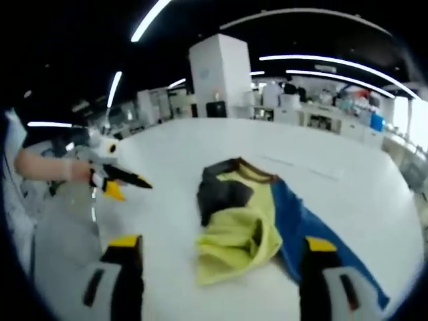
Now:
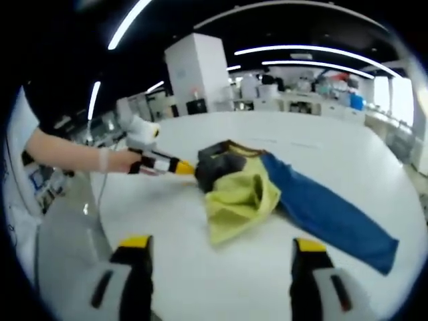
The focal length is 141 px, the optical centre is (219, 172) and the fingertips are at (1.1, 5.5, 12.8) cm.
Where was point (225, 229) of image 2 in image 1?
[214, 269]
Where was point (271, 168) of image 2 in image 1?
[280, 202]
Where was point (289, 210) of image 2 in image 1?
[287, 260]
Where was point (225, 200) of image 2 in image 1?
[218, 242]
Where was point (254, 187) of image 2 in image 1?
[253, 232]
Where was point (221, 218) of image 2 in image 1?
[212, 257]
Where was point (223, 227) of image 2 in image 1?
[213, 267]
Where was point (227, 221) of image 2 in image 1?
[218, 264]
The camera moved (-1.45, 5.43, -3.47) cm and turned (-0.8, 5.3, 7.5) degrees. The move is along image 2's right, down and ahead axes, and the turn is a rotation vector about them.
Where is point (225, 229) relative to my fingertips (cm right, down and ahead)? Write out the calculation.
Same point in image 1: (214, 269)
Lens distortion: too large to triangulate
Depth by eye ≈ 21.2 cm
Right of the camera ≈ 0.9 cm
Down from the camera ≈ 9.0 cm
Offset = (right, down, depth) - fingertips = (0.9, 9.0, 21.2) - (1.1, 5.5, 12.8) = (-0.2, 3.5, 8.4) cm
Would the fingertips close on that exact spot? no
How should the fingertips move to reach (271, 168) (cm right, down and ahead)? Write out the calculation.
Same point in image 1: (280, 202)
Lens distortion: small
With the camera's turn undone = (280, 202) rotated by (0.8, -5.3, -7.5) degrees = (268, 192)
Disparity in y = 192 - 168 = 24 px
Pixels from centre = 192 - 172 = 20 px
Depth = (focal length · move down - pixels from centre · move ahead) / disparity = (141 · 5.43 - 20 · (-3.47)) / 24 = (765.63 - (-69.4)) / 24 = 835.03 / 24 = 34.8 cm
Right of the camera ≈ 13.5 cm
Down from the camera ≈ -1.0 cm
Offset = (right, down, depth) - fingertips = (13.5, -1.0, 34.8) - (1.1, 5.5, 12.8) = (12.4, -6.5, 22.0) cm
Would the fingertips close on that exact spot? no
